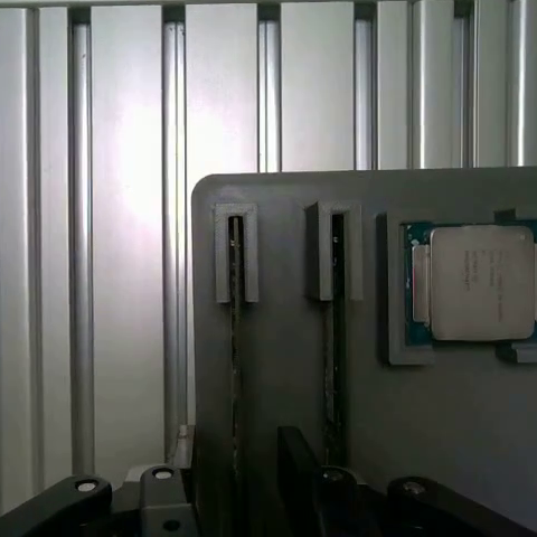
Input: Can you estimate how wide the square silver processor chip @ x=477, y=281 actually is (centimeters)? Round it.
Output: 4 centimeters.
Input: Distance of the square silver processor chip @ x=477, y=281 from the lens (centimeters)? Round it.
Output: 16 centimeters.
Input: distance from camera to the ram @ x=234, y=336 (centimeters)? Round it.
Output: 17 centimeters.
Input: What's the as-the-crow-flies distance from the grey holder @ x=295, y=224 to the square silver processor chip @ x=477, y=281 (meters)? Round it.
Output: 0.07 meters.
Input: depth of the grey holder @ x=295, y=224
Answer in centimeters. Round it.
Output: 17 centimeters.
